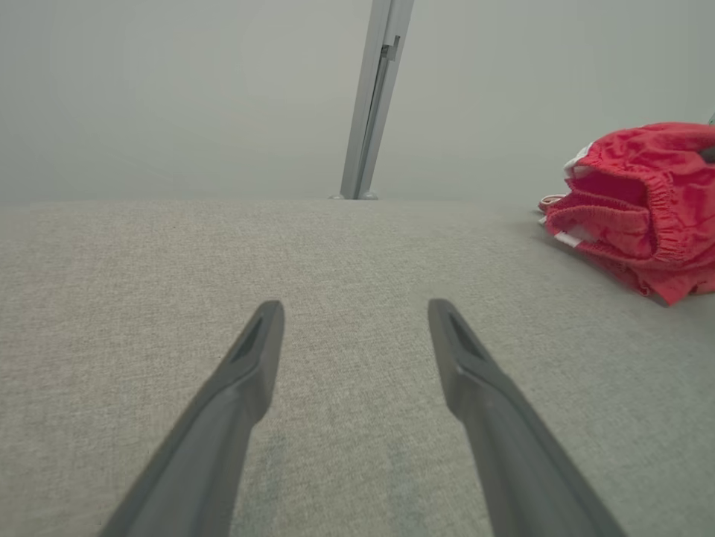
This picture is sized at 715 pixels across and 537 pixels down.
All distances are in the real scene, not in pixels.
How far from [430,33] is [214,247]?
21.76 inches

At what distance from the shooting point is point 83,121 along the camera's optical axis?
48.5 cm

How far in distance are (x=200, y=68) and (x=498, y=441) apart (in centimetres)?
58.5

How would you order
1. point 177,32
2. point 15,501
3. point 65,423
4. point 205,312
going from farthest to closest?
1. point 177,32
2. point 205,312
3. point 65,423
4. point 15,501

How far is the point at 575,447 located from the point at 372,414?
9.6 cm

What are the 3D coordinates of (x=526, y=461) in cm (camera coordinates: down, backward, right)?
(3.2, -5.8, 2.8)

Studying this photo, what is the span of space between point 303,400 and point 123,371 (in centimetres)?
7.8

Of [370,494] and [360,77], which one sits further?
[360,77]

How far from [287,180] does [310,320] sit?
49.0 cm

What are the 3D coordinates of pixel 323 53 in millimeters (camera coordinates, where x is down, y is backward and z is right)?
(-320, -552, -51)

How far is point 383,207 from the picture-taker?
1.197ft

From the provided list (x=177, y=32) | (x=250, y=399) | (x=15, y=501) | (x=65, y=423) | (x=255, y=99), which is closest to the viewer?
(x=250, y=399)

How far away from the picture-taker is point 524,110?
0.750 m

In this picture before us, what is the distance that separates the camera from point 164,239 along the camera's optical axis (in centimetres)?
24.8

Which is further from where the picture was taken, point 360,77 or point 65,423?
point 360,77

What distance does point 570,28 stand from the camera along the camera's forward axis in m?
0.679

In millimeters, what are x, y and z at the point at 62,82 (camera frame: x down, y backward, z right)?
(-233, -453, -369)

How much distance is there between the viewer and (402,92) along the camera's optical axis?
643 mm

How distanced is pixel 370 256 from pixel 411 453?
0.150 meters

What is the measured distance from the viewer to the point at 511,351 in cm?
20.5

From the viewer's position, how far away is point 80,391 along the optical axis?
0.142 meters

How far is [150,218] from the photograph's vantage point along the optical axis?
10.77 inches

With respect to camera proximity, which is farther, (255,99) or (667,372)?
(255,99)
